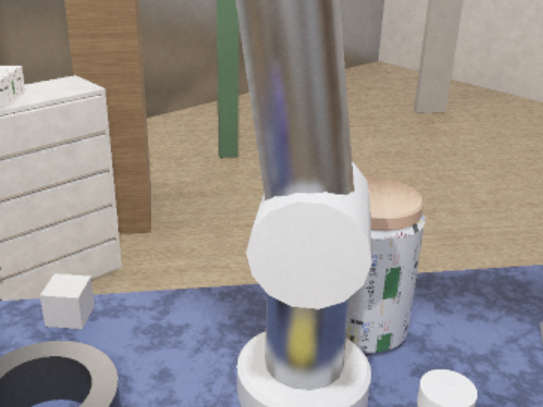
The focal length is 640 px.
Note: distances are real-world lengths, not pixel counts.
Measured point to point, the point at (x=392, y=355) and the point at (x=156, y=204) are 178.4cm apart.
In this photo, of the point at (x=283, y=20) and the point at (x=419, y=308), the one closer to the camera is the point at (x=283, y=20).
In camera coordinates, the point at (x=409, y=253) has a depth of 56.5cm.
